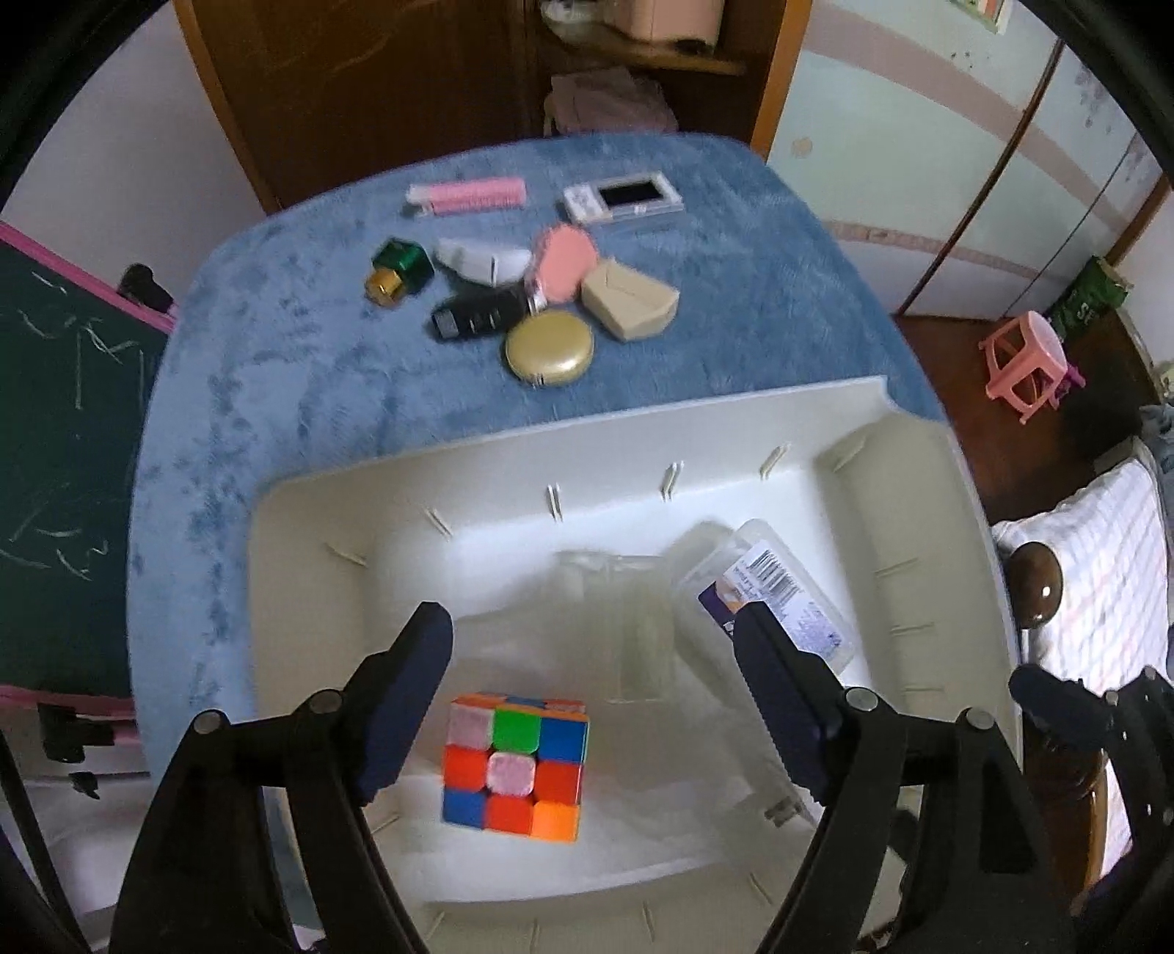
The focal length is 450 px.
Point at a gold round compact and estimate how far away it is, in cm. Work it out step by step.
Position in the image: (549, 349)
Endpoints: (505, 364), (592, 334)
Size in pixels = √((592 - 505)² + (364 - 334)²) = 92 px
True size ≈ 5.5 cm
Depth = focal length · true size / size in pixels = 450 · 5.5 / 92 = 26.9 cm
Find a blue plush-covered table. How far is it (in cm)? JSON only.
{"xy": [243, 353], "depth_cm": 27.4}
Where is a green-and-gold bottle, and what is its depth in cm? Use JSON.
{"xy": [400, 270], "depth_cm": 26.2}
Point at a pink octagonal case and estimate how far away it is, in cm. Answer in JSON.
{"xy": [563, 261], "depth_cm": 26.7}
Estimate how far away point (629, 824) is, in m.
0.179
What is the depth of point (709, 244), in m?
0.310
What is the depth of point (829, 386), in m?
0.165
